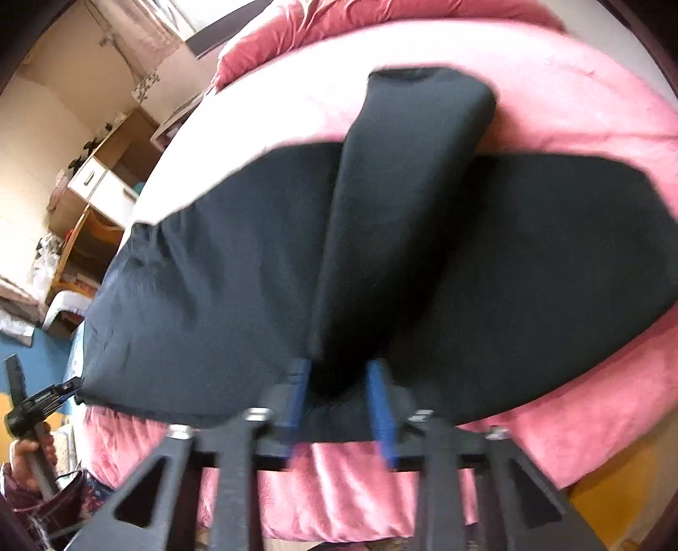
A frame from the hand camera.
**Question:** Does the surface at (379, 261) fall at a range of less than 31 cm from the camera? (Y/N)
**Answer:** Y

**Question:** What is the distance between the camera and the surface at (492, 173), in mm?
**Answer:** About 158 mm

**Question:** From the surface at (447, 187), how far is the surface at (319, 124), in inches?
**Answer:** About 8.1 in

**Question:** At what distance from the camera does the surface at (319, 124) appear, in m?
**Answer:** About 0.267 m

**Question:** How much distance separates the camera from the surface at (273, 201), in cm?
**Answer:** About 21.4 cm

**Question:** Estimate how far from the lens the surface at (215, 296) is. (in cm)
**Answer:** About 20.3 cm

